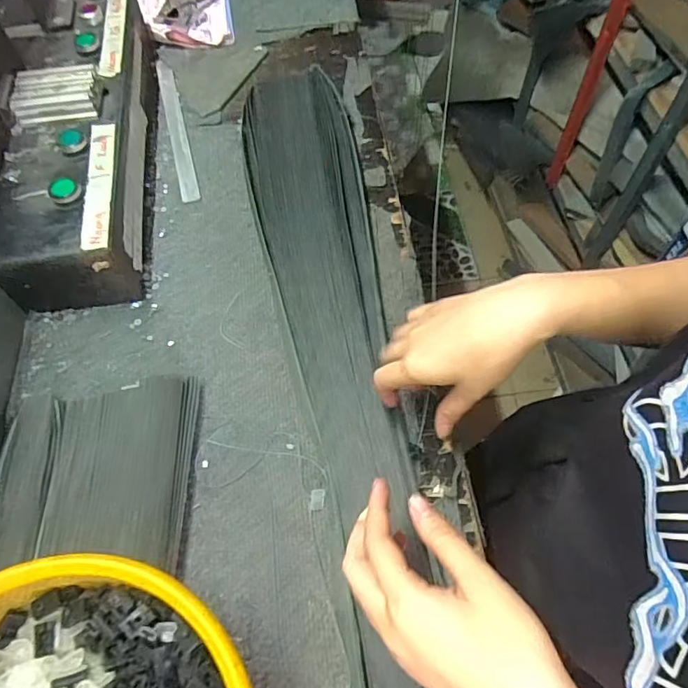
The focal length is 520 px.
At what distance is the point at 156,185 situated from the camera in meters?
0.627

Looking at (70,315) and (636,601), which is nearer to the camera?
(636,601)

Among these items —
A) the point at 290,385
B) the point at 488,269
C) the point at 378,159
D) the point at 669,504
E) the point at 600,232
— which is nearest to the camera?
the point at 669,504

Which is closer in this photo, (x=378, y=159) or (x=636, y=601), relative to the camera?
(x=636, y=601)

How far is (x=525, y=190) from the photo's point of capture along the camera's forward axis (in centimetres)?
158.6

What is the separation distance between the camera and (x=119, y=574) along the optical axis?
1.009ft

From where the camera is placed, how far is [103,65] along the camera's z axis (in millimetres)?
626

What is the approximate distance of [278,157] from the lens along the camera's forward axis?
61.2 centimetres

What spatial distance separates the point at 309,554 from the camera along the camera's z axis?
403mm

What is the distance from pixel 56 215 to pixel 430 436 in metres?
0.405

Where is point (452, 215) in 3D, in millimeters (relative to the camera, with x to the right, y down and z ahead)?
(409, -485, 1983)

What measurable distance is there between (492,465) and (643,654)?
0.292 meters

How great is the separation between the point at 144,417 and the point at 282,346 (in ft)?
0.465

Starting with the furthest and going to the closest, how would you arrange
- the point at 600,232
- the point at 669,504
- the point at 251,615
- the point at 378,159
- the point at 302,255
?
1. the point at 600,232
2. the point at 378,159
3. the point at 302,255
4. the point at 251,615
5. the point at 669,504

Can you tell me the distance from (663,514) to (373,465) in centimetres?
21.4

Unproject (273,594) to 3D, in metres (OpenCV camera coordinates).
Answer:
(-0.055, 0.192, 0.389)

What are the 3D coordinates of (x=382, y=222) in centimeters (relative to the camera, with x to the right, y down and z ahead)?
(4.2, -13.5, 58.4)

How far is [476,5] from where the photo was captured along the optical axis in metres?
1.650

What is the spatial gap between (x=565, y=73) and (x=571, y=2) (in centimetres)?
20.9

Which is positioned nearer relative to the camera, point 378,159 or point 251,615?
point 251,615

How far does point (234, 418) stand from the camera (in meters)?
0.462

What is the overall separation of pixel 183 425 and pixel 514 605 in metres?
0.307

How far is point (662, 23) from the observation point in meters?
0.918
